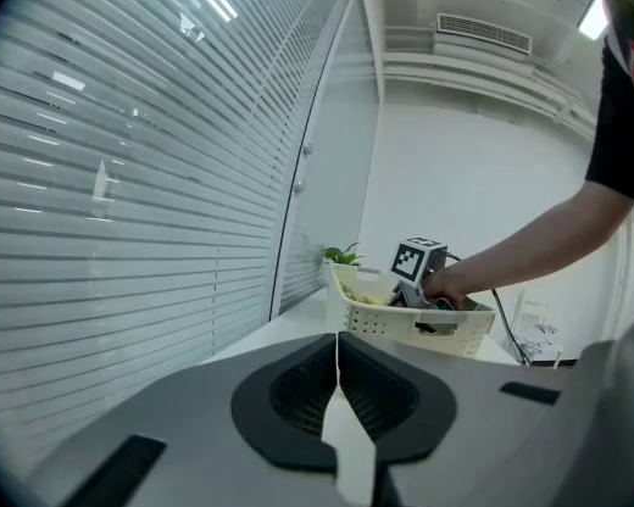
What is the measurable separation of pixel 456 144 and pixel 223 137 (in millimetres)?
2029

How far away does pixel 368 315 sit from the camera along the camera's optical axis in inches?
7.59

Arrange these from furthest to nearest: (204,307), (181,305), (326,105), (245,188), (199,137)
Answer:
1. (326,105)
2. (245,188)
3. (204,307)
4. (181,305)
5. (199,137)

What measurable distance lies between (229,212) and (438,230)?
1616 mm

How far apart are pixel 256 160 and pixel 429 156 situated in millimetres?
1738

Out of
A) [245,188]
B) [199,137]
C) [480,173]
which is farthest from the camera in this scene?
[480,173]

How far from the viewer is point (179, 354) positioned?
0.811 feet

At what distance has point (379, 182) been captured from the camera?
152.6 centimetres

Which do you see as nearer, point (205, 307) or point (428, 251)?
point (428, 251)

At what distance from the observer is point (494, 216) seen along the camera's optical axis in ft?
3.972

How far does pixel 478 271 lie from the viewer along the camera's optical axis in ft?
0.693

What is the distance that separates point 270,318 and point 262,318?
2.0 centimetres

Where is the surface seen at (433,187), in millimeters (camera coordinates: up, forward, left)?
(599, 1394, -1033)

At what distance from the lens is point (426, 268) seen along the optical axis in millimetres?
254

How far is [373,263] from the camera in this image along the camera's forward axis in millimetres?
1539

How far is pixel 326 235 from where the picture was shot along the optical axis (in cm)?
76.6

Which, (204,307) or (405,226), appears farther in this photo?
(405,226)

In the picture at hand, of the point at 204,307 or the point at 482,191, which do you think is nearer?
the point at 204,307

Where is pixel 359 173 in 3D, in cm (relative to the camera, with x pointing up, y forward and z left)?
(51.4, 109.6, -26.3)

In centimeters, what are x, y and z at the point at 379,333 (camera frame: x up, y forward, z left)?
(-9.3, 19.4, -7.0)

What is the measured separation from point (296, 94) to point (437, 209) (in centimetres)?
149.6

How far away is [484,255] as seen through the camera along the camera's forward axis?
210 mm

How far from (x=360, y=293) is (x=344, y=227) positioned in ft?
1.786
